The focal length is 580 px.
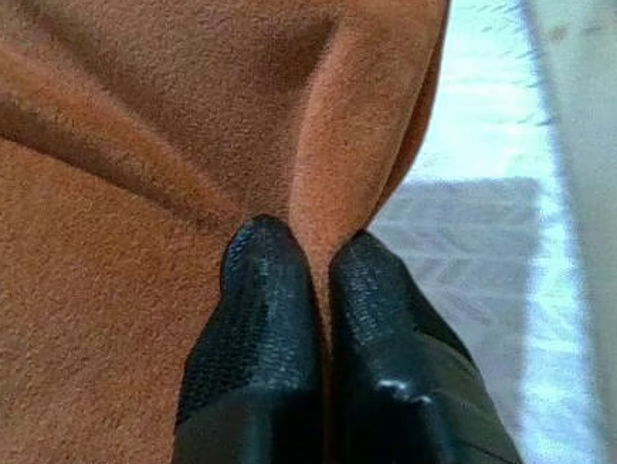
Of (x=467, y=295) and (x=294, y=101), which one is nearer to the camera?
(x=294, y=101)

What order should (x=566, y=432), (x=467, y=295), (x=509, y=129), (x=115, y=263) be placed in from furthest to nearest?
1. (x=509, y=129)
2. (x=467, y=295)
3. (x=566, y=432)
4. (x=115, y=263)

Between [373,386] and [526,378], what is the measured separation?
0.326 m

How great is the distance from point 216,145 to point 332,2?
34mm

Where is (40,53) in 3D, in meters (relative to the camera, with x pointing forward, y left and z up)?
(0.107, 0.052, 0.035)

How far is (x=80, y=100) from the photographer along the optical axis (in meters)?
0.106

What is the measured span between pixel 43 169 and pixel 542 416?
12.54 inches

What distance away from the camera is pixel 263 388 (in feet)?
0.204

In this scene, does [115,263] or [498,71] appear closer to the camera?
[115,263]

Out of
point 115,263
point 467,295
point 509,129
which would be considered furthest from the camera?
point 509,129

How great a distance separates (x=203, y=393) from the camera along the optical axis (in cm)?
6.3

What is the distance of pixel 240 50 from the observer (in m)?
0.104

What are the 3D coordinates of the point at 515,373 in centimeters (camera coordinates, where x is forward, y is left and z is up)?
(35.9, -12.5, -8.6)

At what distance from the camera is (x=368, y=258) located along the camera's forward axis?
0.080 m

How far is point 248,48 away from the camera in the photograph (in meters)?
0.104

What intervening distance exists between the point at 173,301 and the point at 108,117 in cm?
3.7

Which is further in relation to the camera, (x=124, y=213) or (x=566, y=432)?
(x=566, y=432)

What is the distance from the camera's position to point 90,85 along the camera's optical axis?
0.348 ft

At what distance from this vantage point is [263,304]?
71 mm

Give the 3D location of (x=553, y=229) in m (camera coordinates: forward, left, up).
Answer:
(0.442, -0.184, 0.002)

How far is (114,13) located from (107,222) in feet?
0.130

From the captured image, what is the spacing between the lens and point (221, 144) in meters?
0.105

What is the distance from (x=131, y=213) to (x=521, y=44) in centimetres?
64.9
